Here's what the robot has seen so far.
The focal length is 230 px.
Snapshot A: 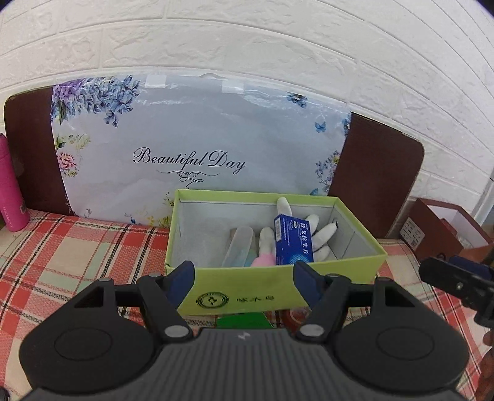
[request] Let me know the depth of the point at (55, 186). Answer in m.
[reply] ~0.327 m.
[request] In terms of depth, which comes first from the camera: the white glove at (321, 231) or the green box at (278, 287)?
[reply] The green box.
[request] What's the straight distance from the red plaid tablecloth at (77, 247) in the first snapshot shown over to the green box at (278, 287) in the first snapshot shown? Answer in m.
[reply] ~0.324 m.
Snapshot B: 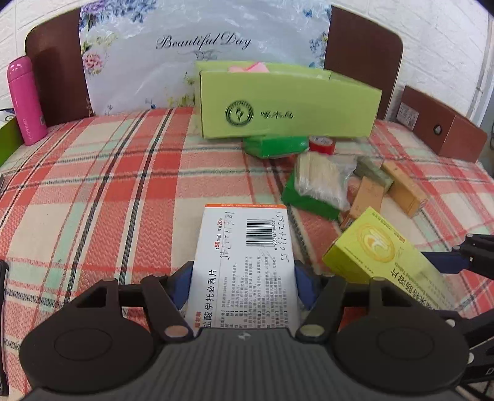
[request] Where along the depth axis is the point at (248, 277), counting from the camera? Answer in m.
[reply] ~0.131 m.
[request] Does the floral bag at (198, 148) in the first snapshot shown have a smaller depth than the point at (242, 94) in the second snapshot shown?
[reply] No.
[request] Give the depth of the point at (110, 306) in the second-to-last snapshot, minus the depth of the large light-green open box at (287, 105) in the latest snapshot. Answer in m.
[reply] -0.205 m.
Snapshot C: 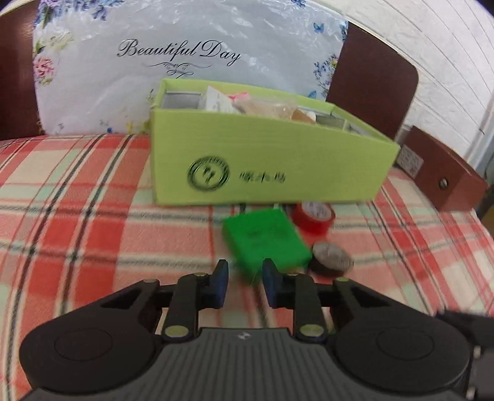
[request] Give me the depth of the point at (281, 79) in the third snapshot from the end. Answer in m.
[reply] ~0.295 m.
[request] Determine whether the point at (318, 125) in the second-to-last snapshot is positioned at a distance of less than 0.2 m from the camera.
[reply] No.
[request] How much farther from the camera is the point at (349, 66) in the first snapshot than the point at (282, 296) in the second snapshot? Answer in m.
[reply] 0.159 m.
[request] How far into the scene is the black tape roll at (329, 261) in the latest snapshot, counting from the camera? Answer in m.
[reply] ~0.190 m.
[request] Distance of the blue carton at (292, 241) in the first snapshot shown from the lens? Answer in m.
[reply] ~0.316 m.
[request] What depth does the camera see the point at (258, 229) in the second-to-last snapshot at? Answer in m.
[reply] ~0.158 m.
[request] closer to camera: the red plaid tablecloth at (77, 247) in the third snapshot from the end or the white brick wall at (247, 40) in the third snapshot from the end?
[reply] The white brick wall.
